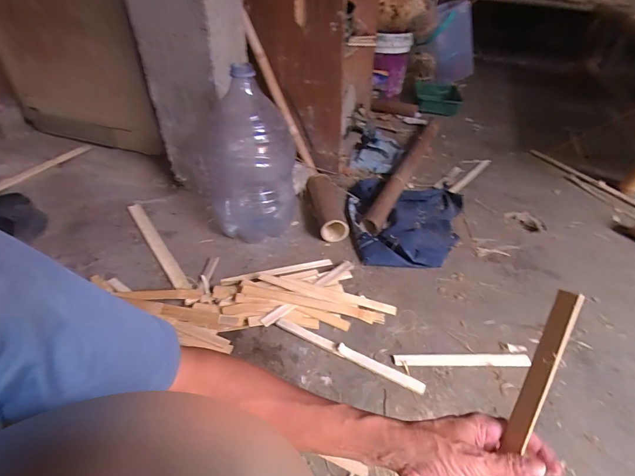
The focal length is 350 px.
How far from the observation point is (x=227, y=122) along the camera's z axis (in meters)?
0.994

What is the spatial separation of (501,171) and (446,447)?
1.309 metres

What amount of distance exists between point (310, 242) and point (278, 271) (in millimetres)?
163

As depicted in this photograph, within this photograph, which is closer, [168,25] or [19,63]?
[168,25]

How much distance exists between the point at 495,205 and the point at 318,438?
117.7 cm

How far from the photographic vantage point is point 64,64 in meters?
1.388

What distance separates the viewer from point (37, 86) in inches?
58.62

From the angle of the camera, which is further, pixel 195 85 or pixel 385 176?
pixel 385 176

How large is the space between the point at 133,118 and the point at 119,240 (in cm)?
55.5

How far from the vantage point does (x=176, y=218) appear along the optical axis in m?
1.200

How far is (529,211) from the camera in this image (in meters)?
1.219

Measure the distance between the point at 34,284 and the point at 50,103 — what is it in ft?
5.525

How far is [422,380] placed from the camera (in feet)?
2.371

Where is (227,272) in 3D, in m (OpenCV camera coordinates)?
(-0.246, 0.097, 0.973)

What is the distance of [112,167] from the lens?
1.462 m

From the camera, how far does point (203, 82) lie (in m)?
1.066

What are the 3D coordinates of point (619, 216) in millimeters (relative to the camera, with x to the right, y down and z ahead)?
(1038, -75, 1150)

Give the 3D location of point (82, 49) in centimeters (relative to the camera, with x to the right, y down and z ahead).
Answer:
(-83.6, -67.3, 131.4)

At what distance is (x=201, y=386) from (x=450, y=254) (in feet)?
2.797

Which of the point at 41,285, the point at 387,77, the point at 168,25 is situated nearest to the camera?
the point at 41,285

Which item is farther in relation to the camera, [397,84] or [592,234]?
[397,84]

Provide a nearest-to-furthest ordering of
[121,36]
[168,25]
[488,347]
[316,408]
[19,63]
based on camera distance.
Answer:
1. [316,408]
2. [488,347]
3. [168,25]
4. [121,36]
5. [19,63]

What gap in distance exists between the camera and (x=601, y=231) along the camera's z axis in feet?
3.632
